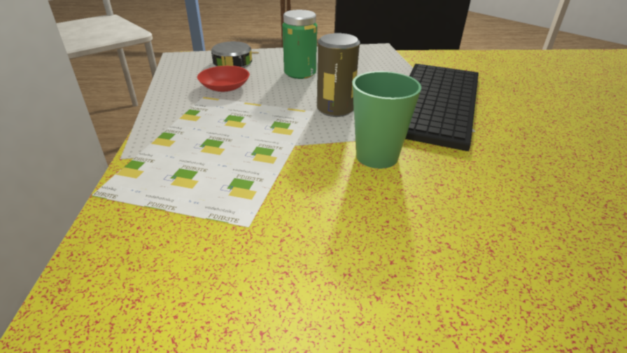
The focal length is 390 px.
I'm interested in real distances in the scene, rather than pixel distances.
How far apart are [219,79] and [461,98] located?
458 millimetres

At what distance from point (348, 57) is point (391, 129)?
0.546 ft

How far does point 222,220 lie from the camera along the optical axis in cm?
45.8

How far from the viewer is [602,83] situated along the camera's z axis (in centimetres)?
79.9

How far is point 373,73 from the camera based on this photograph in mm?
538

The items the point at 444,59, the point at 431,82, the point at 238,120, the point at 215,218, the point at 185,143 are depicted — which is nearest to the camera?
the point at 215,218

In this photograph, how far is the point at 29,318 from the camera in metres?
0.353

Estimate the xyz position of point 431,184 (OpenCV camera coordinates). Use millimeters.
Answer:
(156, 11, 520)

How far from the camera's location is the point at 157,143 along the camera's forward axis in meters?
0.589

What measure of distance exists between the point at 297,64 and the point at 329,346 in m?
0.570

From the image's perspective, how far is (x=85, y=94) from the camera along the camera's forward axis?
2.199m

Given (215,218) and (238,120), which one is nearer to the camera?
(215,218)

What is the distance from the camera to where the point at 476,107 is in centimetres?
70.5

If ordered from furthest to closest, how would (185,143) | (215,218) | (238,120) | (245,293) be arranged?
1. (238,120)
2. (185,143)
3. (215,218)
4. (245,293)

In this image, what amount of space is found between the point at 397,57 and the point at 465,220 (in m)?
0.545

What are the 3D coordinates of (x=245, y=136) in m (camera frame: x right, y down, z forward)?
(-0.105, -0.063, 0.611)

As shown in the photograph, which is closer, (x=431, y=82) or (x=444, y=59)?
(x=431, y=82)

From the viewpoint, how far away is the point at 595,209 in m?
0.485

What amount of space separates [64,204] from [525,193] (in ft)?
3.030

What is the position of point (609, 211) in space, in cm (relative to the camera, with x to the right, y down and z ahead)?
(36.4, 4.3, 48.2)

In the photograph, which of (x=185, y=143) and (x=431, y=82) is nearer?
(x=185, y=143)

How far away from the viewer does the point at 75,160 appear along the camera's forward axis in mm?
939

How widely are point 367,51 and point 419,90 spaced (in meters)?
0.479
